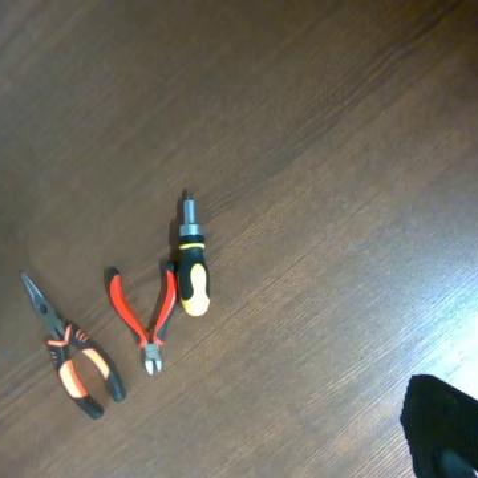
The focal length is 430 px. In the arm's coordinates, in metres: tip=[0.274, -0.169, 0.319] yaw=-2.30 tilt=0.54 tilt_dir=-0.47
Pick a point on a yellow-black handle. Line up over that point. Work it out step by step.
Yellow-black handle: at (194, 278)
Going straight down, the gripper lands at: (248, 305)
Error right in the image ~ -0.049 m
Error up in the image ~ 0.026 m
Image right, in the arm's axes = (cos(yaw), sin(yaw)) = (cos(-2.30), sin(-2.30)) = (-0.666, -0.746)
Image up, in the arm's axes = (-sin(yaw), cos(yaw)) = (0.746, -0.666)
Move = error right * image right + error up * image up = -0.049 * (-0.666, -0.746) + 0.026 * (0.746, -0.666) = (0.052, 0.019) m
Goal = tip + move = (0.274, -0.169) + (0.052, 0.019) = (0.326, -0.150) m
Length of the move = sqrt(0.052**2 + 0.019**2) = 0.055 m
Lined up before the move (within 0.02 m)? 0.055 >= 0.02, so no
